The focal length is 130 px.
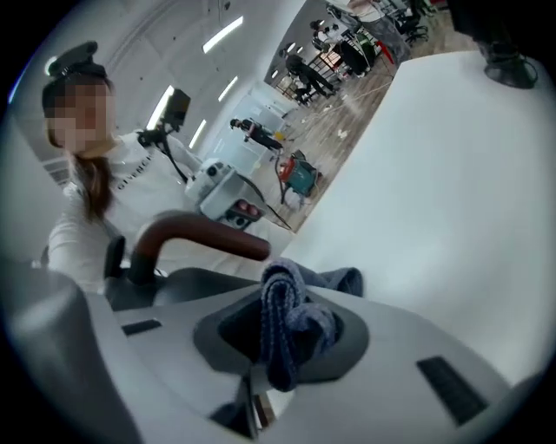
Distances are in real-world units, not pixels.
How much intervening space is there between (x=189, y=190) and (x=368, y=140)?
0.34 m

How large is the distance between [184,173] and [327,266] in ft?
1.32

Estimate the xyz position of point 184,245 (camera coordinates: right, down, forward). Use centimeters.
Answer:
(-25.1, 6.6, 29.0)

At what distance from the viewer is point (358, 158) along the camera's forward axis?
7.80 inches

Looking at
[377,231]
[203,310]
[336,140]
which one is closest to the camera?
[203,310]

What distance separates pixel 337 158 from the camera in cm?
149.5

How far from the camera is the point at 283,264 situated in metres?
0.09

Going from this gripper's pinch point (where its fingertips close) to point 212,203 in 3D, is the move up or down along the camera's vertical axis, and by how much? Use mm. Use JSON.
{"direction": "up", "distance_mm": 72}

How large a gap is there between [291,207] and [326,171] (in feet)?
2.19

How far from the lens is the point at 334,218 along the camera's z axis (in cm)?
19.5

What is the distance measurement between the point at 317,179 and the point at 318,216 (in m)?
1.53

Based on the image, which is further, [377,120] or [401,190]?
[377,120]

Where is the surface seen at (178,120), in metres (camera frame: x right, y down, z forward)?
(-0.295, -0.285, 0.262)

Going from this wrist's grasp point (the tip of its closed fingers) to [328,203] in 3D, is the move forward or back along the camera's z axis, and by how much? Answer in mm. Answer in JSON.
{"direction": "forward", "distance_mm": 109}

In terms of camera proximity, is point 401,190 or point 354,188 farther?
point 354,188

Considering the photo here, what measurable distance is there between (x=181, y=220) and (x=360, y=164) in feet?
0.82

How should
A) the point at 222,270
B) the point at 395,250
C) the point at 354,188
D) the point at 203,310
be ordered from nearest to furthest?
the point at 203,310 → the point at 395,250 → the point at 354,188 → the point at 222,270

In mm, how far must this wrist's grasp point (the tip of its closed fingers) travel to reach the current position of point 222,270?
313

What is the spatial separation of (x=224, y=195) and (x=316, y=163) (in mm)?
1947

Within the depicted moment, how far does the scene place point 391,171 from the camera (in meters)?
0.14

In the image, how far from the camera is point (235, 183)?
0.17 meters

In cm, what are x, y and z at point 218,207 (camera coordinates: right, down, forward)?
(-7.2, -1.4, 14.0)

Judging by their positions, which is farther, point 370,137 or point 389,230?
point 370,137

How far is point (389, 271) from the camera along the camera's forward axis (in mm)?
107

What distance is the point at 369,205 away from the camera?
155mm

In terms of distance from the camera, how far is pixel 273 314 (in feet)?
0.25

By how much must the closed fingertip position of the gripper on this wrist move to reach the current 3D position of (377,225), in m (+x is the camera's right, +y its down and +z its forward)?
(0.122, -0.046, 0.031)
